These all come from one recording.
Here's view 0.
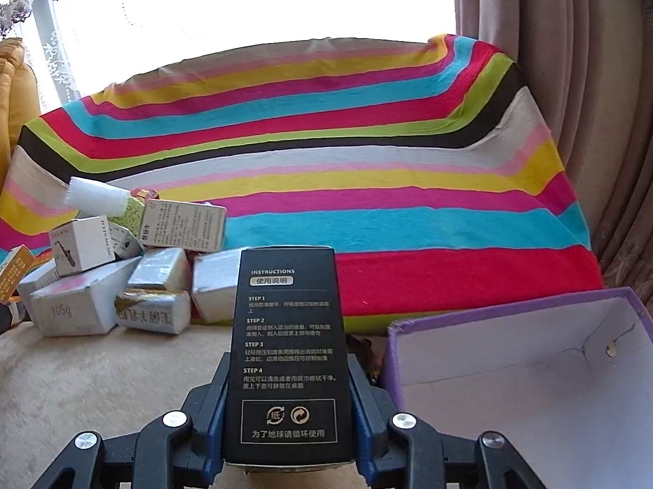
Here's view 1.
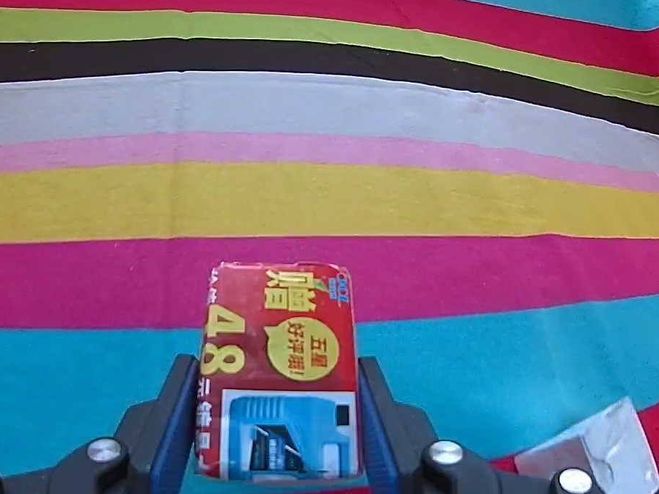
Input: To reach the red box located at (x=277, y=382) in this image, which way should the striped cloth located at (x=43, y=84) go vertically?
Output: down
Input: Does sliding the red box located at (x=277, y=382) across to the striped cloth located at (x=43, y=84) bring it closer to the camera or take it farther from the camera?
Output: farther
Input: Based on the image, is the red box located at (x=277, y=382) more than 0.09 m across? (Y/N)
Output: N
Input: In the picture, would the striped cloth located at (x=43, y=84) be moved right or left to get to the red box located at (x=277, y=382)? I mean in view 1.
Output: right
